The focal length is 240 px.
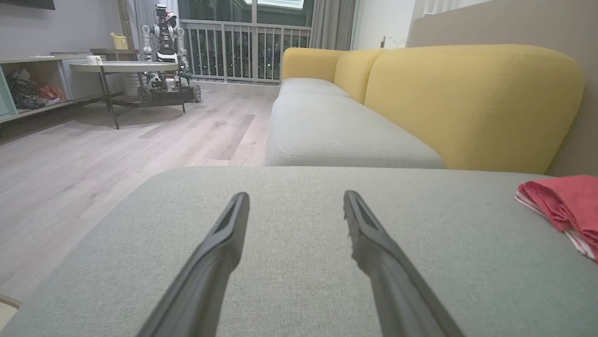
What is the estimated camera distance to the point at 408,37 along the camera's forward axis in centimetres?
178.1

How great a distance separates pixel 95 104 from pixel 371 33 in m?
3.04

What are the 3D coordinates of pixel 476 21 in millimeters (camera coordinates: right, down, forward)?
(836, -692, 1131)

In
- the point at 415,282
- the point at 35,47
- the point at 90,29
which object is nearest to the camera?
the point at 415,282

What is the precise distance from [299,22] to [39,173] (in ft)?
11.85

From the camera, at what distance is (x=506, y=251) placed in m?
0.30

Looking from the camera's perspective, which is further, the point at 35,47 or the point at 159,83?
the point at 159,83

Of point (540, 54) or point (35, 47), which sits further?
point (35, 47)

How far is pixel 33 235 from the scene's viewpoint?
75.7cm

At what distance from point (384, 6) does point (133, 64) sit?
2258 mm

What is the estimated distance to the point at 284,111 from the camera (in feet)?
3.68

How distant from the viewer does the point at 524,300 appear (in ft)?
0.80

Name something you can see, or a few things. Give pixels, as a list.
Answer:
- garment (570,206)

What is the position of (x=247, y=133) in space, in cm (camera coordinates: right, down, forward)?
(-41.2, -27.9, 191.9)

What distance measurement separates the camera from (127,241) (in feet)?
0.96

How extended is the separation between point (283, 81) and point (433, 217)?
262.0cm

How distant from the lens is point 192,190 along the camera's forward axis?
1.338 ft

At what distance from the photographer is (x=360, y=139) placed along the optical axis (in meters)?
0.78
